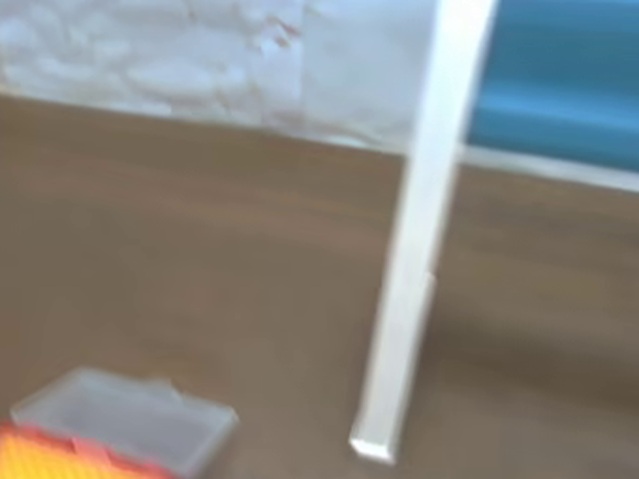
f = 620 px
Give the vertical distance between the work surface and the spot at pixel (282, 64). 7.4 cm
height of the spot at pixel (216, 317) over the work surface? 0.0 cm
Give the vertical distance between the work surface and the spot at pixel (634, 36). 25.8 cm
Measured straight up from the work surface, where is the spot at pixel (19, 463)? 5.7 cm
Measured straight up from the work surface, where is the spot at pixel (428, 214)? 17.8 cm
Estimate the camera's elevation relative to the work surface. 37.7 cm
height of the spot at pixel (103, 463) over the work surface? 5.8 cm
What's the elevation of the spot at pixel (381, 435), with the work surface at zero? 2.2 cm
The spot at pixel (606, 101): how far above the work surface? 23.3 cm
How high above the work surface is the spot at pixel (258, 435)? 0.0 cm
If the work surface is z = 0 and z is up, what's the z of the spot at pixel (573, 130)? 22.0 cm
